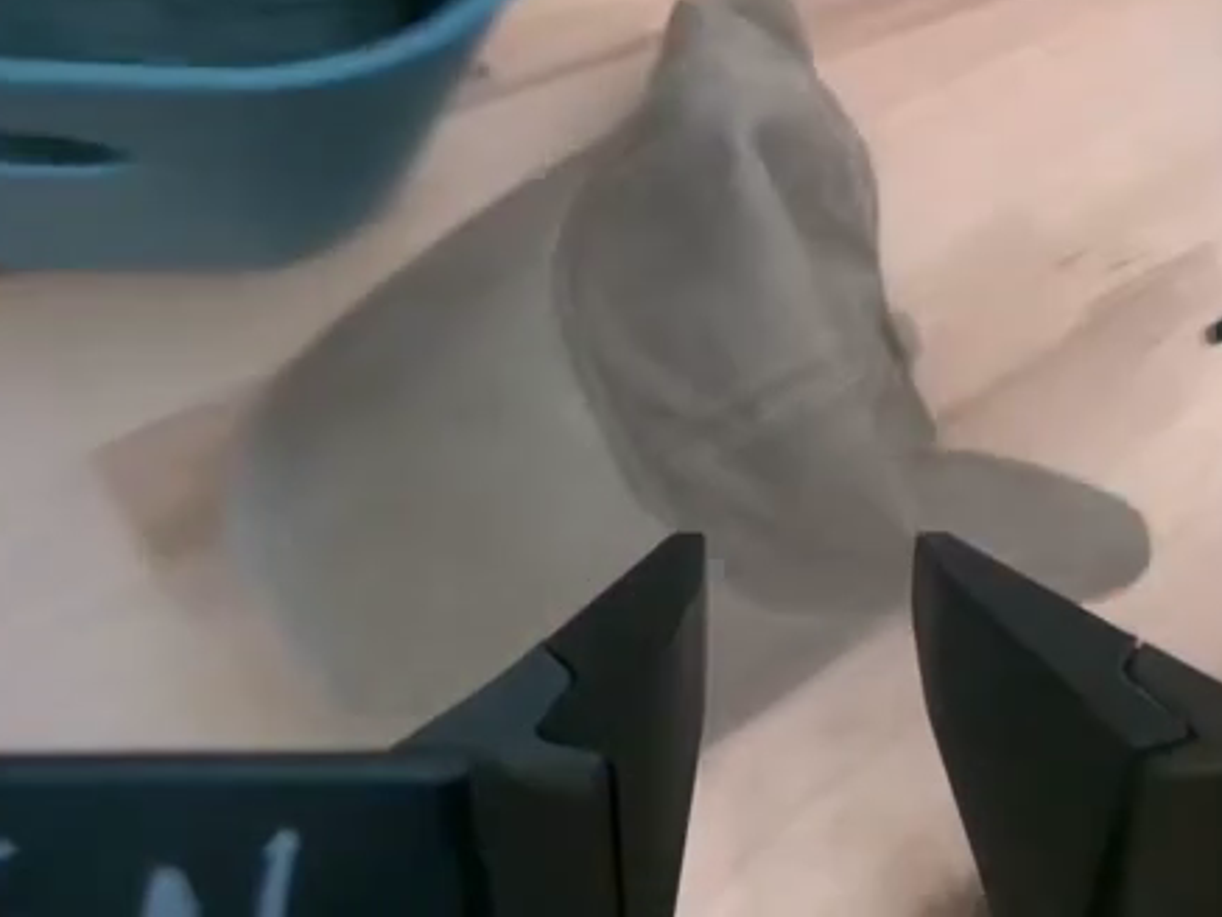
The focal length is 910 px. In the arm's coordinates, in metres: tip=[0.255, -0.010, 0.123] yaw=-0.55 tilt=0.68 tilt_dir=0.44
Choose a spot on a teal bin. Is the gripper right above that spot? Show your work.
Teal bin: pixel (12, 163)
Spot straight below the gripper: (568, 595)
Error right in the picture ≈ -0.101 m
Error up in the picture ≈ 0.060 m
Picture right, in the arm's axes = (cos(yaw), sin(yaw)) = (cos(-0.55), sin(-0.55)) = (0.853, -0.523)
Picture up, in the arm's axes = (-sin(yaw), cos(yaw)) = (0.523, 0.853)
Move = error right * picture right + error up * picture up = -0.101 * (0.853, -0.523) + 0.060 * (0.523, 0.853) = (-0.055, 0.104) m
New position = tip + move = (0.255, -0.010) + (-0.055, 0.104) = (0.200, 0.094) m
Distance to move = sqrt((-0.055)^2 + 0.104^2) = 0.118 m
Lined up (within 0.02 m)? 0.118 >= 0.02, so no
